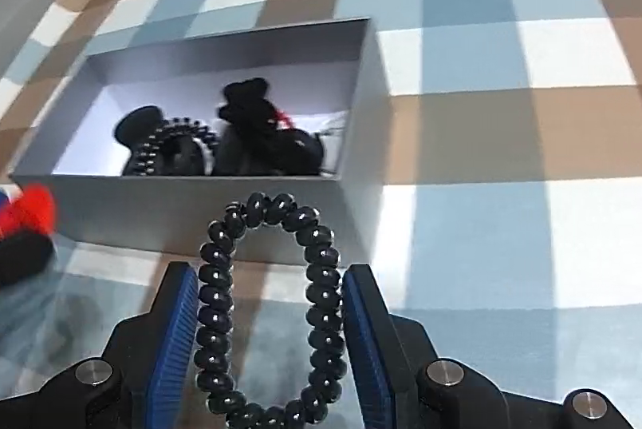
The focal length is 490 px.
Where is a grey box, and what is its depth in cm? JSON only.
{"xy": [321, 69], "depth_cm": 25.0}
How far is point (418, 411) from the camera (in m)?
0.071
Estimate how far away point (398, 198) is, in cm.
22.4
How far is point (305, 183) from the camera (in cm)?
16.8
